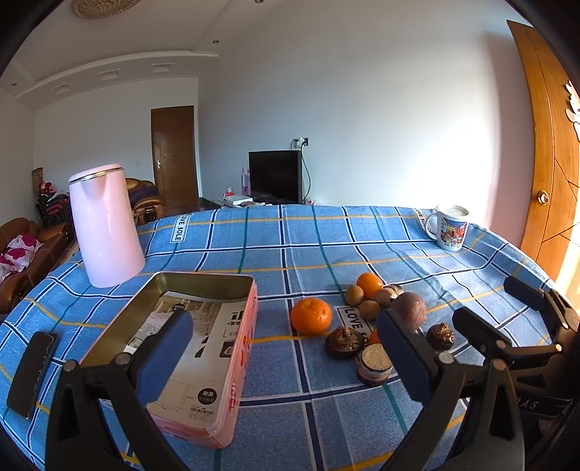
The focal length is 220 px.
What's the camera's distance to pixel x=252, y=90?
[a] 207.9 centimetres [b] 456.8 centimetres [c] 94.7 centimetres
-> a
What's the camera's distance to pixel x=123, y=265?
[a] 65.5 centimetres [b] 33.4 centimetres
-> b
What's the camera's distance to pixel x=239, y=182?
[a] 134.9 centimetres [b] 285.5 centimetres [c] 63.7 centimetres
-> b
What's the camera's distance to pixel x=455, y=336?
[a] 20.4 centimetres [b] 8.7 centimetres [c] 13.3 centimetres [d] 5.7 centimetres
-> a
